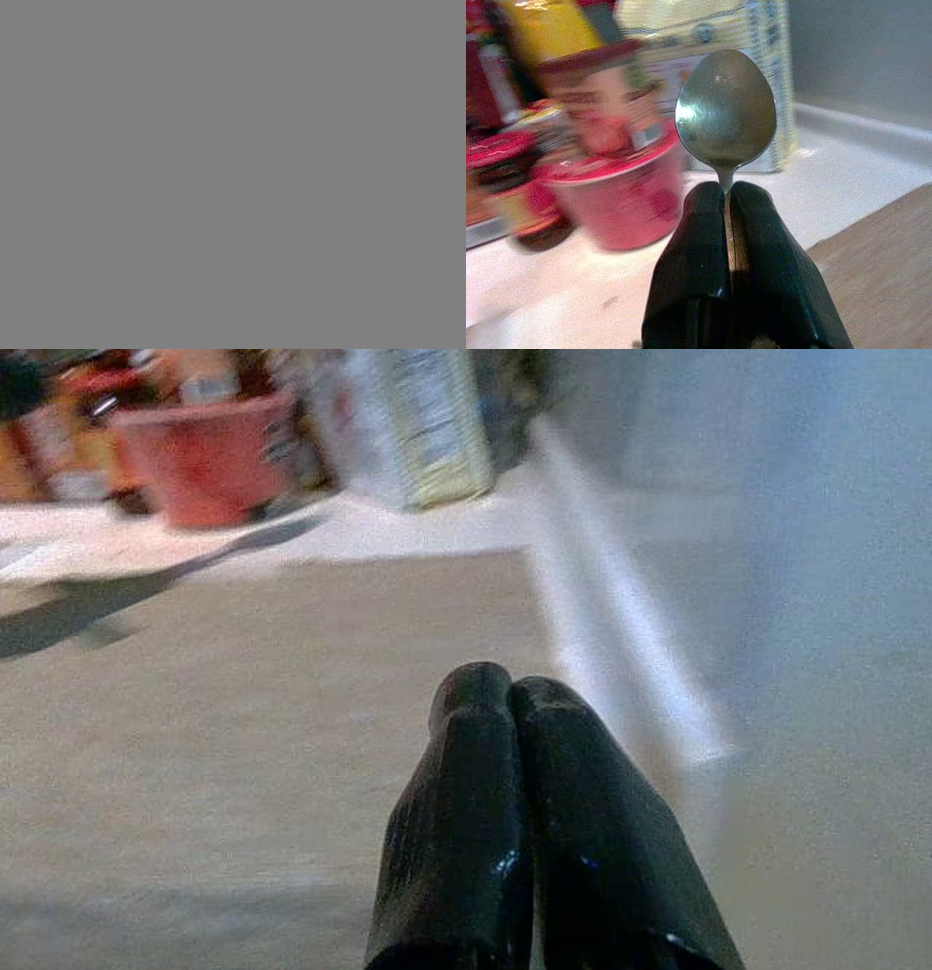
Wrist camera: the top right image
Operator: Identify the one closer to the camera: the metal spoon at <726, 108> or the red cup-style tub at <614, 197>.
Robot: The metal spoon.
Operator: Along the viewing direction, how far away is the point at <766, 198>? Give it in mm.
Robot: 89 millimeters.
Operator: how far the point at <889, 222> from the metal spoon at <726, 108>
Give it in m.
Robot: 0.182 meters.
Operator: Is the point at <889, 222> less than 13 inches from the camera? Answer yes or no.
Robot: Yes.
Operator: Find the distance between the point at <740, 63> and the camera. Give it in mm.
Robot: 127 millimeters.
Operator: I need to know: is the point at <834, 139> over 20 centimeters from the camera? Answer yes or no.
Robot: Yes.
